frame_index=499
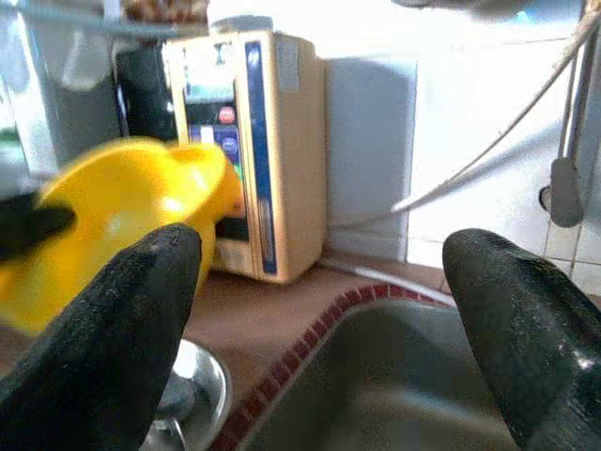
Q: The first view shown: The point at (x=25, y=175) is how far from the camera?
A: ~0.492 metres
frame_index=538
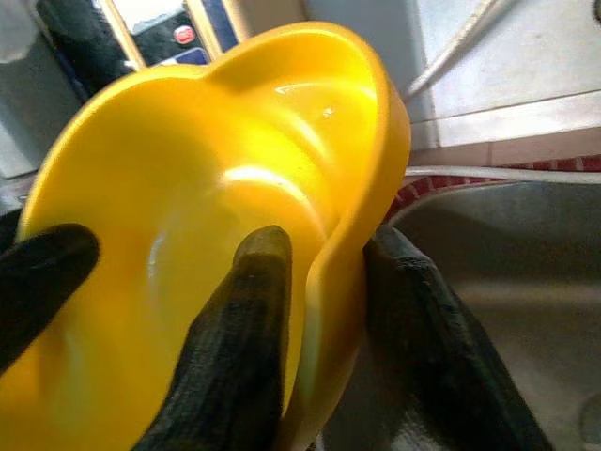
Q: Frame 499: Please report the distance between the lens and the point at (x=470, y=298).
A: ~0.086 metres
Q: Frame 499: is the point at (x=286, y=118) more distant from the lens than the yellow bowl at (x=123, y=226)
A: Yes
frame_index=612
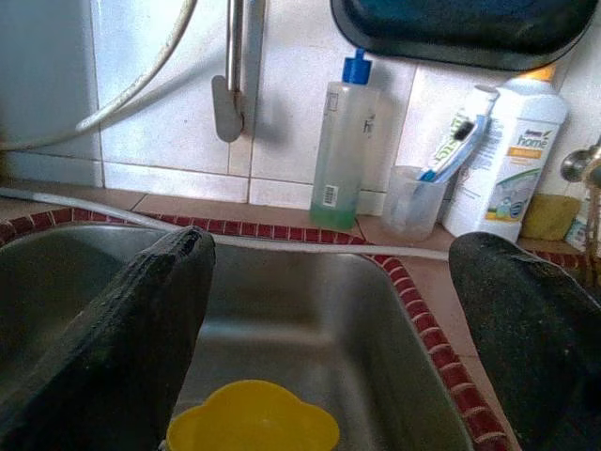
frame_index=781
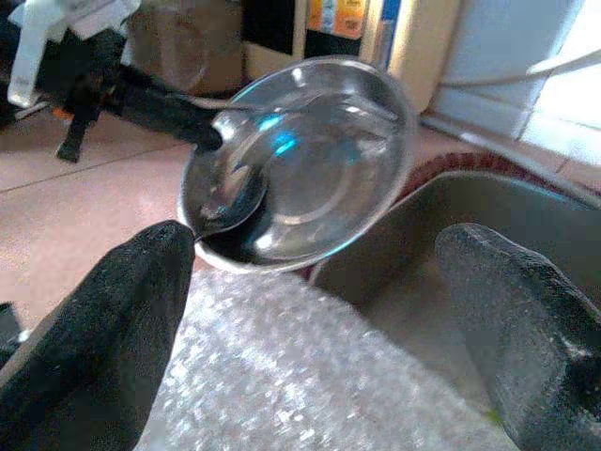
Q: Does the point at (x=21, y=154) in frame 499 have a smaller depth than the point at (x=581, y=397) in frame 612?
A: No
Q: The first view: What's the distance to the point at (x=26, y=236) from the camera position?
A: ~0.216 metres
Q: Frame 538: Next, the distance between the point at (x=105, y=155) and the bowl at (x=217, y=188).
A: ~0.041 metres
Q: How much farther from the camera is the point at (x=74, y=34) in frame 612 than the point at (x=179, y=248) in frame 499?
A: 0.349 metres
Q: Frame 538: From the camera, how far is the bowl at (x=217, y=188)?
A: ~0.149 metres
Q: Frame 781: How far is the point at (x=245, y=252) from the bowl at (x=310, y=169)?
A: ~0.074 metres
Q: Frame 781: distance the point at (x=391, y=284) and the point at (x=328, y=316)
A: ~0.254 metres
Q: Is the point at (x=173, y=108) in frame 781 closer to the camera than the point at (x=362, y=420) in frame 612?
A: Yes
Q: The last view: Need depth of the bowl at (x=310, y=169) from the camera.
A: ~0.261 metres
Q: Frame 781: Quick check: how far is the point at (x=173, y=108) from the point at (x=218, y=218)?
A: ~0.082 metres
